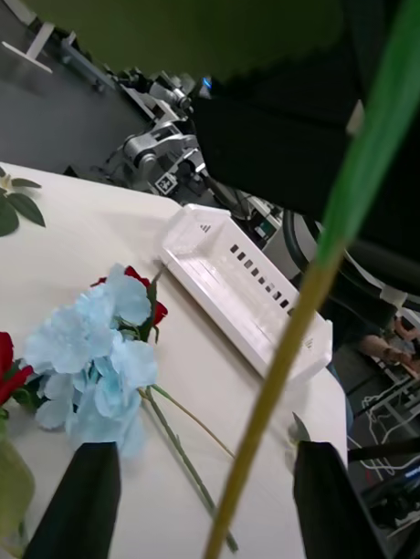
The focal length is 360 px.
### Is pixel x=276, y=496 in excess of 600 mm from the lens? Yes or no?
no

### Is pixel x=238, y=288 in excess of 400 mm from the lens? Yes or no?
yes

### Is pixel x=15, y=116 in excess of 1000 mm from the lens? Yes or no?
yes

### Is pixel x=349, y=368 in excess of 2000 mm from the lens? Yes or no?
yes

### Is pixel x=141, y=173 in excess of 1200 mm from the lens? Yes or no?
yes

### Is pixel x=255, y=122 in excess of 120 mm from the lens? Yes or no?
no

